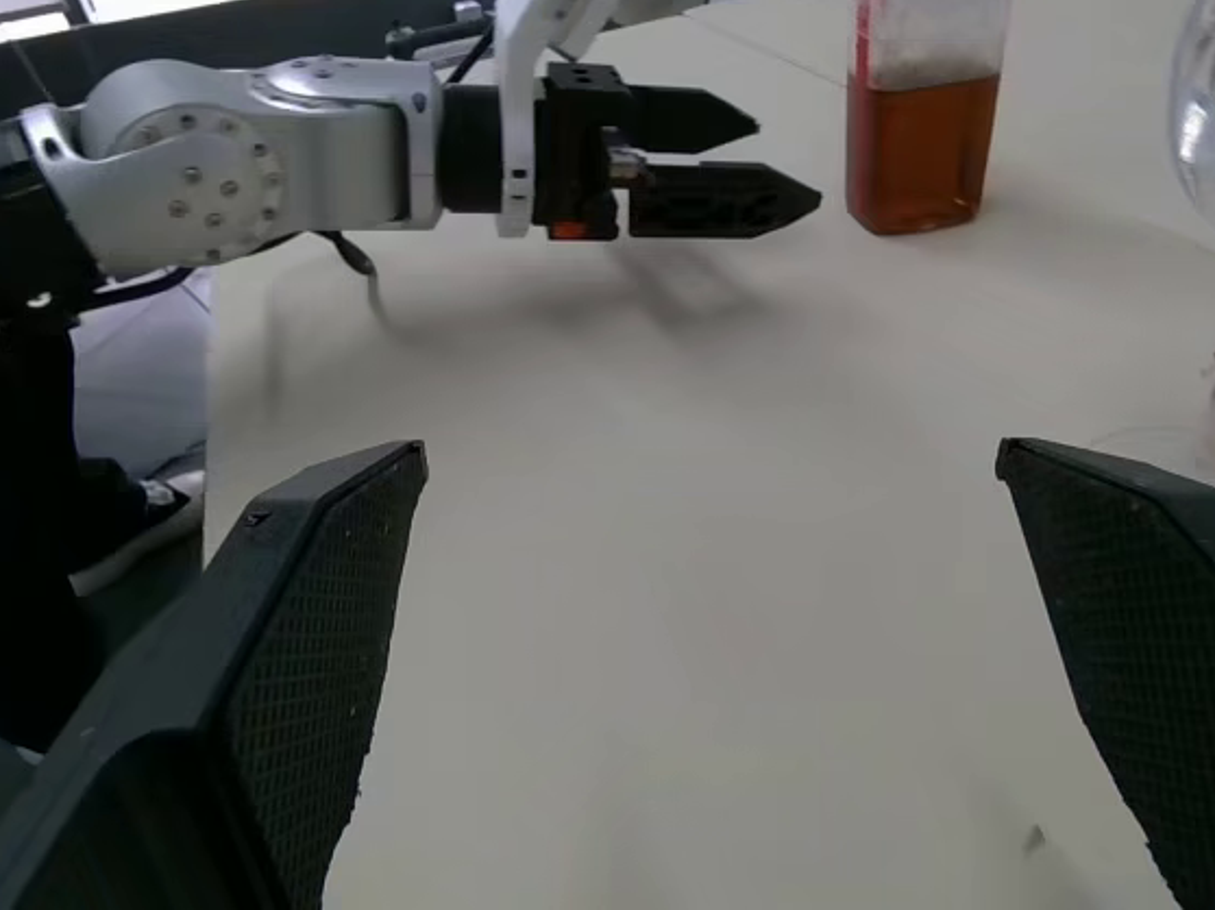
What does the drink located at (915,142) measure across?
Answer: 5.7cm
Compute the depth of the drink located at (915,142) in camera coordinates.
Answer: 35.0cm
